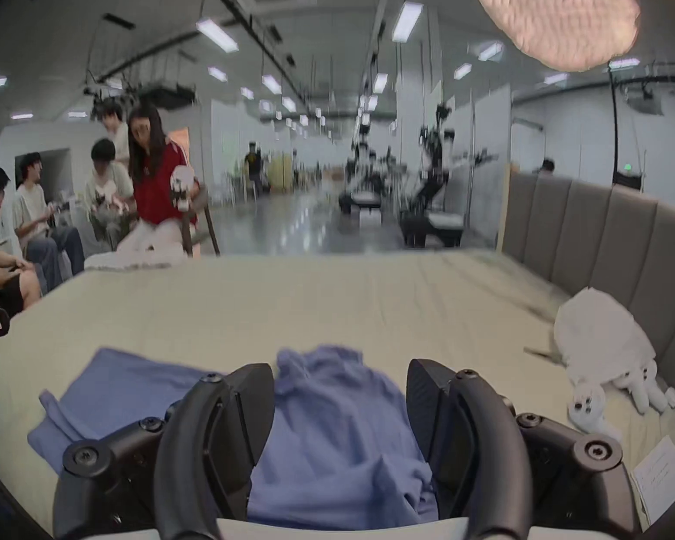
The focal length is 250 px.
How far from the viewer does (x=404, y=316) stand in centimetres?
55.2

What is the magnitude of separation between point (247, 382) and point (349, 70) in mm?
8304

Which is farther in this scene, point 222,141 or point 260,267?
point 222,141

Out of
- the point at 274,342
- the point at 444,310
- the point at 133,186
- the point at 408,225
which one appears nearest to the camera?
the point at 274,342

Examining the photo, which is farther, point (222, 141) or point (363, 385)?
point (222, 141)

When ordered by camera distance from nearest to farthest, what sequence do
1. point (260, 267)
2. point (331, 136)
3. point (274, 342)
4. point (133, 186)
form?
1. point (274, 342)
2. point (260, 267)
3. point (133, 186)
4. point (331, 136)

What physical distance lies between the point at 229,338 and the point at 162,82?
23.907ft

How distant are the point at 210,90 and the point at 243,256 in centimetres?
765.4

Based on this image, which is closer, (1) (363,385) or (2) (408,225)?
(1) (363,385)

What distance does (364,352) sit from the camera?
0.449m

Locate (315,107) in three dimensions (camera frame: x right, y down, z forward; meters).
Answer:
(-0.695, -4.924, 6.395)

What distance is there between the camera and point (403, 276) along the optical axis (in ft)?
2.455

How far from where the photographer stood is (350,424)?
29.1 cm

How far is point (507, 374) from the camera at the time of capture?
35.3 cm

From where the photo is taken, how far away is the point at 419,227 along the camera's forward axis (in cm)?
238.1

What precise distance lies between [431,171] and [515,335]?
2.313 metres

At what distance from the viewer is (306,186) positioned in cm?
701.6

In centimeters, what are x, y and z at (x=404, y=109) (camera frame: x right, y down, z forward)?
(157.0, -376.0, 484.8)

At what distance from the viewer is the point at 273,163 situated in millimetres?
6773

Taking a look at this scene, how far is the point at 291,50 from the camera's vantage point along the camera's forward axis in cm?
506.3

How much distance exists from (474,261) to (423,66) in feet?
20.036

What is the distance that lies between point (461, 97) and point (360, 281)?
784.3 cm

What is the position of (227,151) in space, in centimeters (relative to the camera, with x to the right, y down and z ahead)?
(-311.9, -327.6, 594.5)
